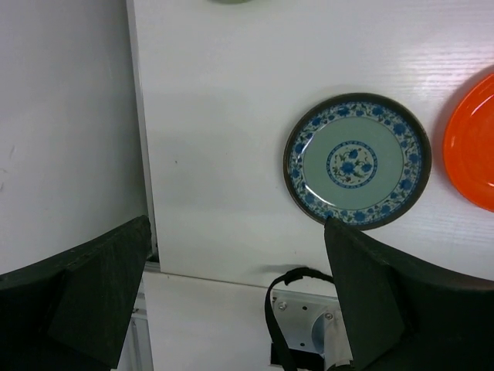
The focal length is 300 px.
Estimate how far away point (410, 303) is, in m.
0.07
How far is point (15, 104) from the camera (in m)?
0.29
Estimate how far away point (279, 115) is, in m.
0.34
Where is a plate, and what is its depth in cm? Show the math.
Position in the image: (357, 156)
Endpoints: (286, 148), (429, 171)
Apparent size = sqrt((429 - 286)^2 + (171 - 148)^2) = 145 px
True size: about 14.8 cm
Distance from the camera = focal length * true size / apparent size = 300 * 14.8 / 145 = 30.6 cm
